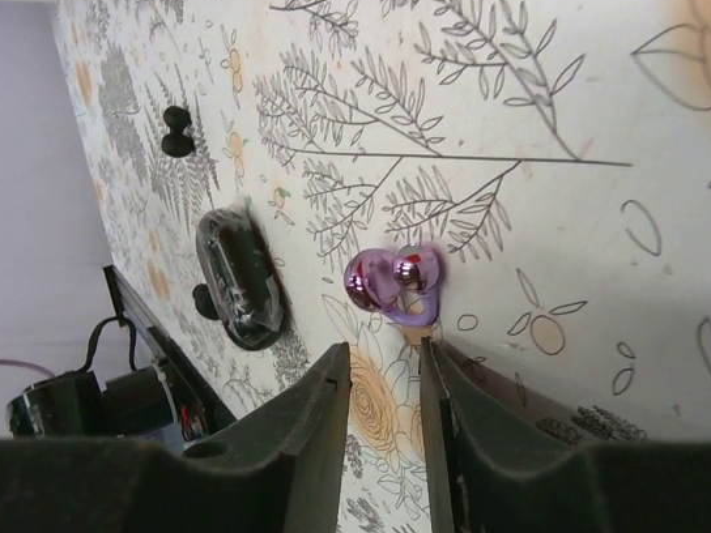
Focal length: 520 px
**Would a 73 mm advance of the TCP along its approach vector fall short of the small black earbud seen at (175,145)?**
Yes.

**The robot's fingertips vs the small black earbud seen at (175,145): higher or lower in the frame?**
Lower.

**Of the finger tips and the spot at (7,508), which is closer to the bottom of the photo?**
The spot at (7,508).

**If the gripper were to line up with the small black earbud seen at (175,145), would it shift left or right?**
Left.

